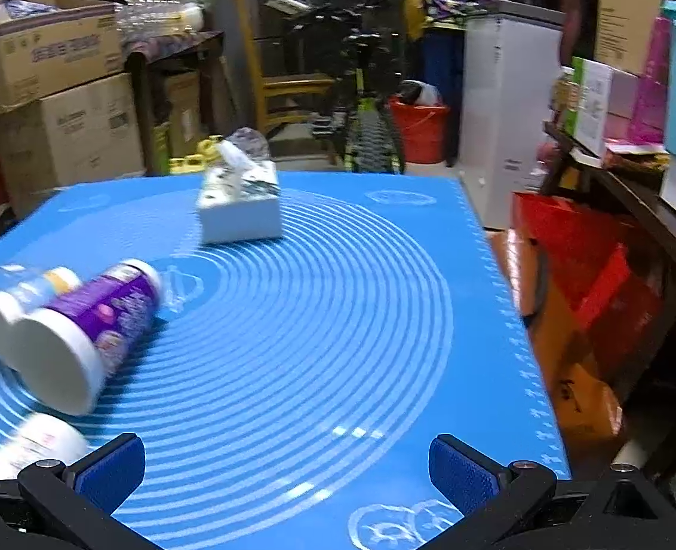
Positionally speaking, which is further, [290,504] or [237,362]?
[237,362]

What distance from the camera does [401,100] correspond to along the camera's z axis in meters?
2.097

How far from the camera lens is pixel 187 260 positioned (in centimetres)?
45.6

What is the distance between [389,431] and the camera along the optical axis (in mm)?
267

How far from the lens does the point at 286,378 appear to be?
12.10 inches

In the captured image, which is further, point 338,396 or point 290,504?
point 338,396

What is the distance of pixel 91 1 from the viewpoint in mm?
1025

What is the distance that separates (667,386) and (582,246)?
1.394 ft

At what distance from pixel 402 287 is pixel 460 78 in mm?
1914

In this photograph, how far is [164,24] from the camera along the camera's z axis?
1.294m

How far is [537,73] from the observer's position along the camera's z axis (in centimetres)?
123.3

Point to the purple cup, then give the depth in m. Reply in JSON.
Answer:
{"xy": [88, 333], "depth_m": 0.255}

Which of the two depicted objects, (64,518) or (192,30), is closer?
(64,518)

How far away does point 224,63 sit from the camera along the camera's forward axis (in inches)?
76.78

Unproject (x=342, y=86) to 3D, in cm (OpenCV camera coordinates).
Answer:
(3.0, -71.9, 160.5)

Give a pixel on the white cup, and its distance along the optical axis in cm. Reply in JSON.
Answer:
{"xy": [36, 443], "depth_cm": 18.3}

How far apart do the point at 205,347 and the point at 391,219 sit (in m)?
0.293

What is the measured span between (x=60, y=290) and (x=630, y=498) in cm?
39.6

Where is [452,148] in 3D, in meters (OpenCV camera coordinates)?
(0.575, -0.635, 2.120)
